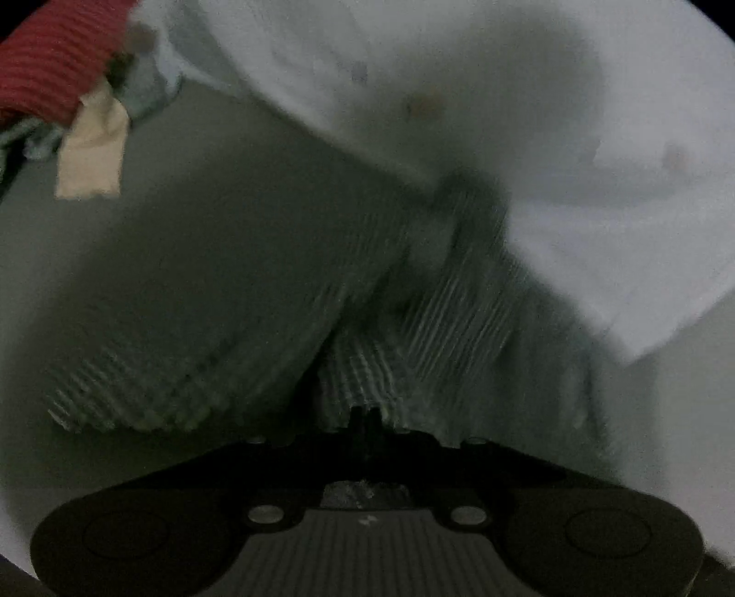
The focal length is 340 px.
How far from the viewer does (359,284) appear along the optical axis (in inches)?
14.31

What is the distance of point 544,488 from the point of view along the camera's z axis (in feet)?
0.210

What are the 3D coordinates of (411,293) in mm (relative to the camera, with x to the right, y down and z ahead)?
(50, -38, 394)

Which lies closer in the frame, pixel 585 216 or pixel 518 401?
pixel 518 401

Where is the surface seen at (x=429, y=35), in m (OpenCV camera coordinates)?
(0.089, -0.421, 0.358)

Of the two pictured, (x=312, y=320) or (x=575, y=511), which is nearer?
(x=575, y=511)

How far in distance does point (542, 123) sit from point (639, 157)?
0.190 m

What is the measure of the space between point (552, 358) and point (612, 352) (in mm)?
340

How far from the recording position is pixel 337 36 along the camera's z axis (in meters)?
0.382

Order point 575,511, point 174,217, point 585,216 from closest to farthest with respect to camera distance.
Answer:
point 575,511
point 174,217
point 585,216

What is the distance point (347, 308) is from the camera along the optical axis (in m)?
0.337

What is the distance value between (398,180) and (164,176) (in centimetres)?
36.7

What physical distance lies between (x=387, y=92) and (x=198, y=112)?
29.3 cm

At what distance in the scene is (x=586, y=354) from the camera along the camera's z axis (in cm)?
57.6

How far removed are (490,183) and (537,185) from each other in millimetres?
83

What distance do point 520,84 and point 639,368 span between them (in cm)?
75.7

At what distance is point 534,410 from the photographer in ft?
1.313

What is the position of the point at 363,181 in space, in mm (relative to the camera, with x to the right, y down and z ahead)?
(-8, -217, 482)

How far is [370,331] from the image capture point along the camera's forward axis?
335mm

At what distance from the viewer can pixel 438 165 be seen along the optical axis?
520 millimetres

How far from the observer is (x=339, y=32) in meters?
0.377

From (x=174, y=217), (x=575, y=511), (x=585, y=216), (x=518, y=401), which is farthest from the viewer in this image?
(x=585, y=216)

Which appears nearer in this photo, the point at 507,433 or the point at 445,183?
the point at 507,433
